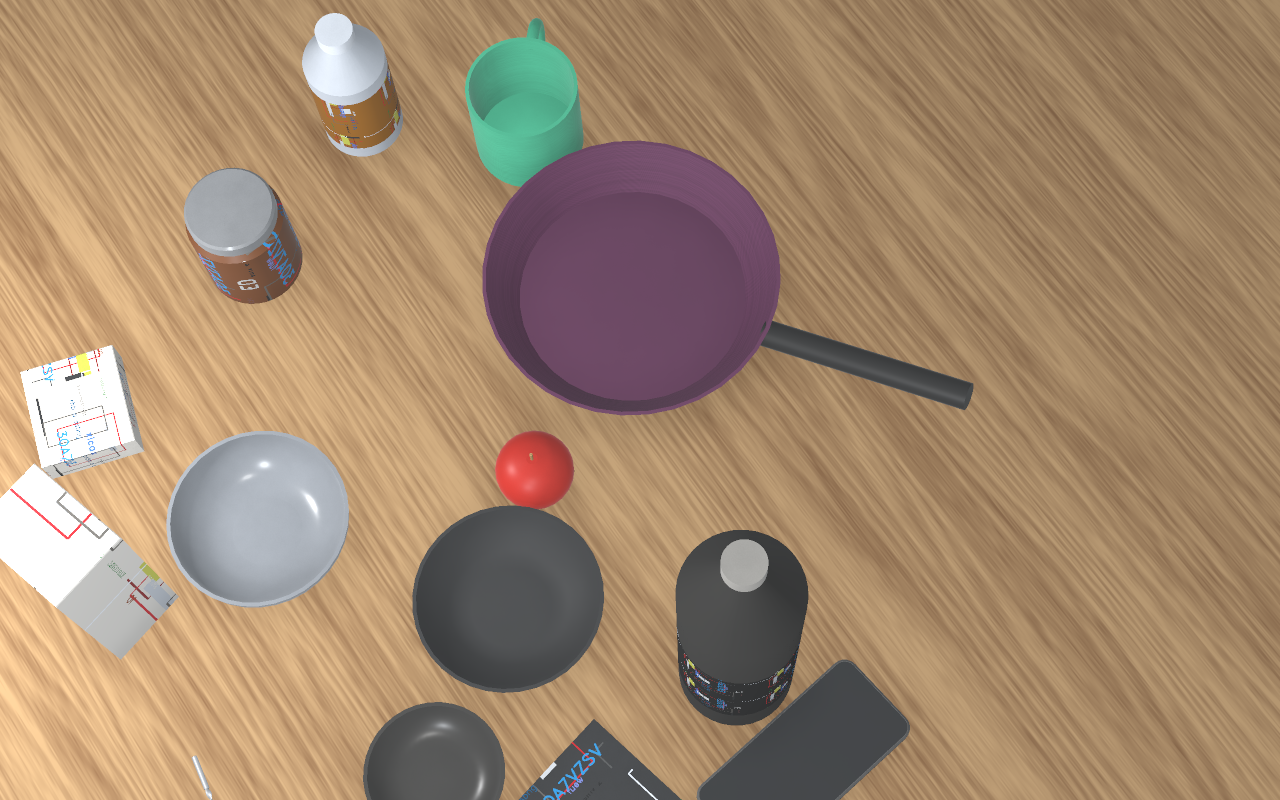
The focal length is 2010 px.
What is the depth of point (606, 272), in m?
1.66
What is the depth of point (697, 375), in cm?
162.5
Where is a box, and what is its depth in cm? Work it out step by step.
Location: (79, 563)
Edge pixels: (45, 597), (107, 527)
Size in pixels = √((107 - 45)² + (597 - 527)²) = 94 px
Physical size ≈ 6.4 cm
Depth = focal length · physical size / size in pixels = 2010 · 6.4 / 94 = 136.9 cm
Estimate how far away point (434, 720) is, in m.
1.53
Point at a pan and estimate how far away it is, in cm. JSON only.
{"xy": [651, 285], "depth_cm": 165.3}
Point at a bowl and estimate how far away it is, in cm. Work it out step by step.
Location: (508, 599)
Edge pixels: (412, 599), (603, 599)
Size in pixels = 603 - 412 = 191 px
Physical size ≈ 14.7 cm
Depth = focal length · physical size / size in pixels = 2010 · 14.7 / 191 = 154.7 cm
